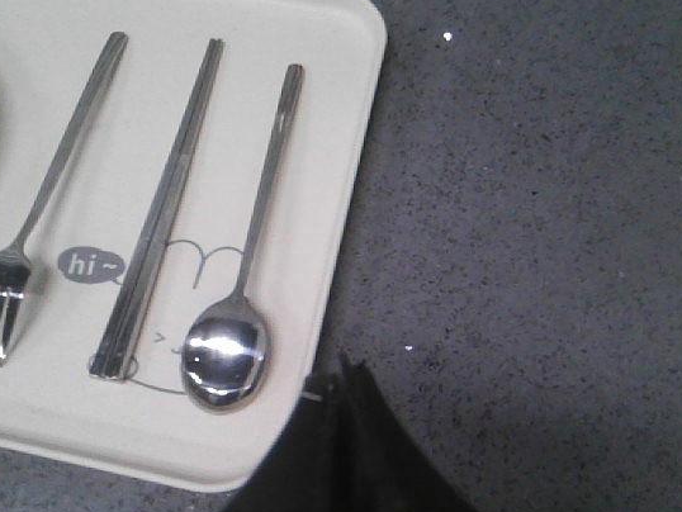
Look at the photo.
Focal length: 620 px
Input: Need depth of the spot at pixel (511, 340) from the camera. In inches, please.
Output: approximately 11.2 inches
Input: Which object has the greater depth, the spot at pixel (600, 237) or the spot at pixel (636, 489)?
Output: the spot at pixel (600, 237)
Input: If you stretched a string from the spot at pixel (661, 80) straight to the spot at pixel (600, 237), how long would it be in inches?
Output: approximately 4.1 inches
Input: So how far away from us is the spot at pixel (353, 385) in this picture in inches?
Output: approximately 4.2 inches
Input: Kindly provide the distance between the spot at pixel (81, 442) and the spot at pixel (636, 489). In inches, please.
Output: approximately 9.1 inches
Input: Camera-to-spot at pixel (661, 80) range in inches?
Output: approximately 13.4 inches
